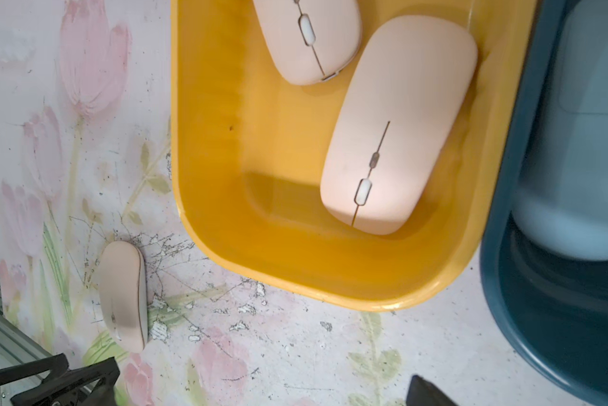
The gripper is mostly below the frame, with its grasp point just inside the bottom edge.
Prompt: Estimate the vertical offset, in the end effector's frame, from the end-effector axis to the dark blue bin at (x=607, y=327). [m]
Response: You'd move 0.021 metres down.

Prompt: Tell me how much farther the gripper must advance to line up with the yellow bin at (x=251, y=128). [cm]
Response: Looks like 17.4 centimetres.

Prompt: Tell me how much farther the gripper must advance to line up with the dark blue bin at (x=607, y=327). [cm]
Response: Looks like 5.2 centimetres.

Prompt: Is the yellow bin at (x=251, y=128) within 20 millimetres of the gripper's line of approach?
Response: no

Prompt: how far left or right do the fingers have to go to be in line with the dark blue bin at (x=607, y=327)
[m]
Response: 0.161 metres to the right, approximately.

